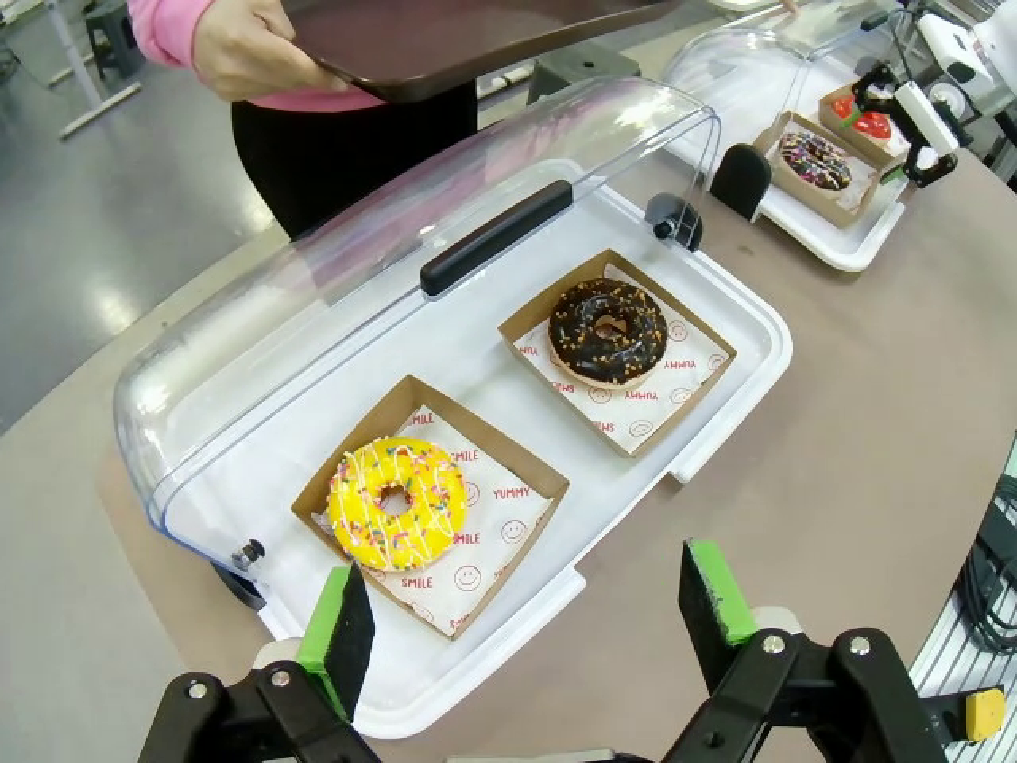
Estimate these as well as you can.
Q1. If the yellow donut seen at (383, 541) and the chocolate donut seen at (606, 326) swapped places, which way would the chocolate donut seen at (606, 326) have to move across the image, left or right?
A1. left

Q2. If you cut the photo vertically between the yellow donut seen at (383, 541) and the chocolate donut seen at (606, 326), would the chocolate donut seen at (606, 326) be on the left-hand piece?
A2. no

